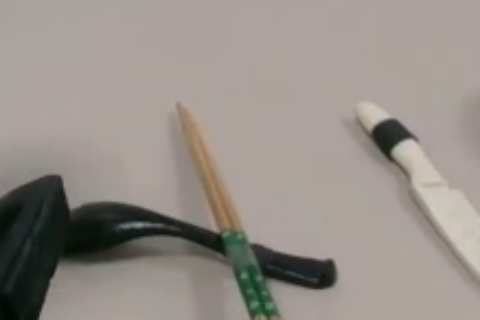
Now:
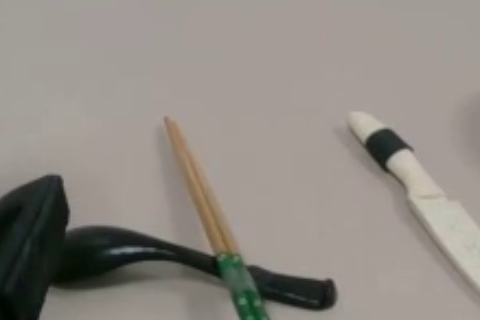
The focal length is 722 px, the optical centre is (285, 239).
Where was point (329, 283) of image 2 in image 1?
[330, 263]
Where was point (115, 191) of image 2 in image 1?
[124, 168]
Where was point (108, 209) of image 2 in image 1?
[117, 184]
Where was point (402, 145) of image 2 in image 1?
[407, 135]
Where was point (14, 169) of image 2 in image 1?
[29, 148]
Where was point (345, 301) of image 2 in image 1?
[344, 281]
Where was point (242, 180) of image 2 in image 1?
[249, 164]
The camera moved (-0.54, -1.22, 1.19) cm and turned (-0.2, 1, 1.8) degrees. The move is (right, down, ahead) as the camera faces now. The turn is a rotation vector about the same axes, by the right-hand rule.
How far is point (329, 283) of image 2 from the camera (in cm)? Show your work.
In image 1: (330, 263)
Lens distortion: small
With the camera's turn undone = (330, 263) rotated by (0.2, -1, -1.8) degrees = (318, 259)
Disparity in y = 259 - 283 = -24 px
Pixels from centre = 259 - 239 = 20 px
Depth = (focal length * move down - pixels from centre * move ahead) / disparity = (722 * (-1.22) - 20 * 1.19) / (-24) = (-880.84 - 23.8) / (-24) = -904.64 / (-24) = 37.7 cm
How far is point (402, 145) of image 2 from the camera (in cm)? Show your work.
In image 1: (407, 135)
Lens distortion: small
With the camera's turn undone = (407, 135) rotated by (0.2, -1, -1.8) degrees = (391, 129)
Disparity in y = 129 - 145 = -16 px
Pixels from centre = 129 - 239 = -110 px
Depth = (focal length * move down - pixels from centre * move ahead) / disparity = (722 * (-1.22) - (-110) * 1.19) / (-16) = (-880.84 - (-130.9)) / (-16) = -749.94 / (-16) = 46.9 cm
